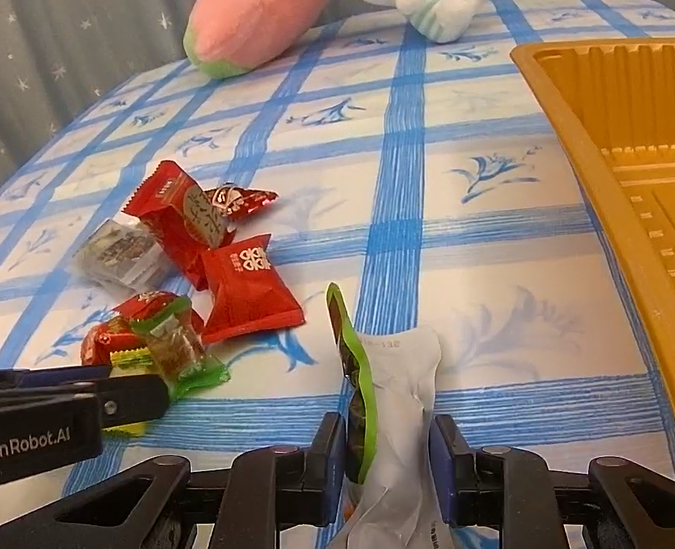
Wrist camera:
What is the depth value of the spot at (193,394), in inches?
8.7 in from the camera.
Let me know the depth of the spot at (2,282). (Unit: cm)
The depth is 36.3 cm.
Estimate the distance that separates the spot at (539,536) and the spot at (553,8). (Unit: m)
Straight line: 0.654 m.
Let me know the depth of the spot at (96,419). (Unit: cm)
14.5 cm.
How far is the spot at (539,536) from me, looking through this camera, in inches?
Its depth is about 2.5 in.
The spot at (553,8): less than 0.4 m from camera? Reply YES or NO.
NO.
